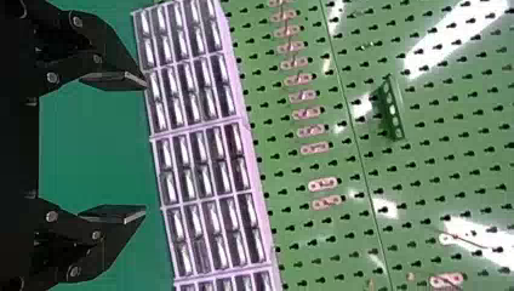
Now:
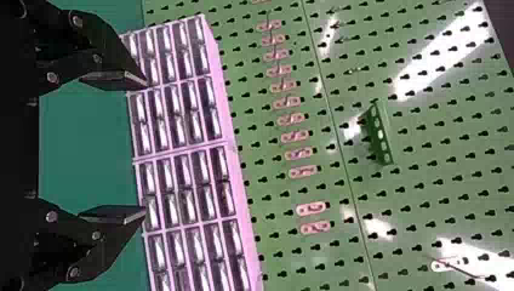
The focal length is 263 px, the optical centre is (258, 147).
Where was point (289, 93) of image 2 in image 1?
[300, 70]
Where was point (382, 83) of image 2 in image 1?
[395, 58]
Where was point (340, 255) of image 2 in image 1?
[350, 228]
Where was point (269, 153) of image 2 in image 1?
[281, 130]
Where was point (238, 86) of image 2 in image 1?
[249, 64]
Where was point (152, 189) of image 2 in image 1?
[169, 165]
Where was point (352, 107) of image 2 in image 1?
[363, 83]
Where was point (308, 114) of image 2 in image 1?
[319, 91]
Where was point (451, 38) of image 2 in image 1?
[469, 9]
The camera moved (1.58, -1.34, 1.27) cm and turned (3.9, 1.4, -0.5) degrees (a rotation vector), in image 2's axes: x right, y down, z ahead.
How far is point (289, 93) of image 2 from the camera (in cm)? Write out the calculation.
In image 1: (300, 70)
Lens distortion: small
With the camera's turn undone = (300, 70) rotated by (-3.9, -1.4, 0.5) degrees = (293, 90)
Parallax in x = 293 - 289 = 4 px, too small to triangulate
Depth by eye ≈ 74.9 cm
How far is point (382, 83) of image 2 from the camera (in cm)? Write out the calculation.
In image 1: (395, 58)
Lens distortion: small
With the camera's turn undone = (395, 58) rotated by (-3.9, -1.4, 0.5) degrees = (385, 80)
Parallax in x = 385 - 382 = 3 px, too small to triangulate
Depth by eye ≈ 72.9 cm
